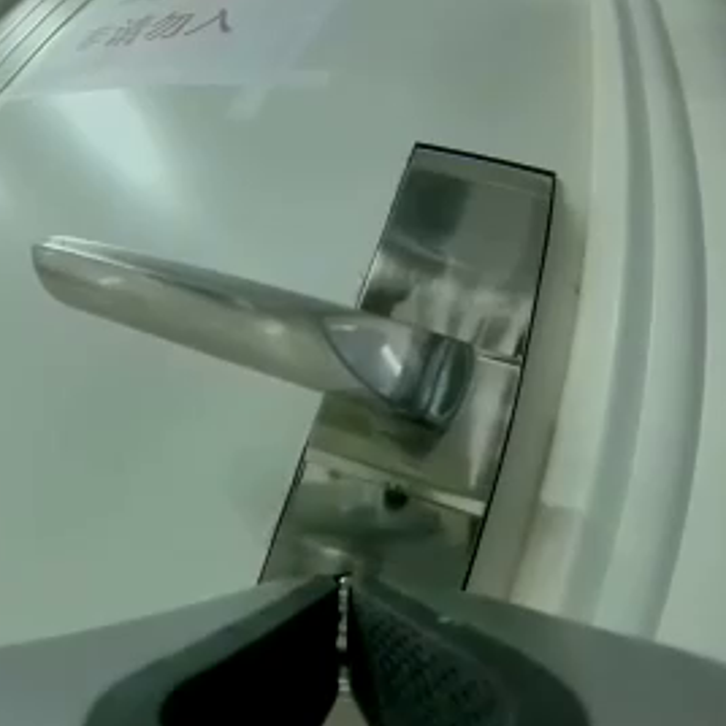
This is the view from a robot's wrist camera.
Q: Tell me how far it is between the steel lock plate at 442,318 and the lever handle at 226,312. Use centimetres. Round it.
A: 8 cm
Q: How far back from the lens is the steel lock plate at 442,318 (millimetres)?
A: 150 mm
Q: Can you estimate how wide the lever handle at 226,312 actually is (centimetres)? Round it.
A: 2 cm
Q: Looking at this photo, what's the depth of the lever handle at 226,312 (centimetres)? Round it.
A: 10 cm
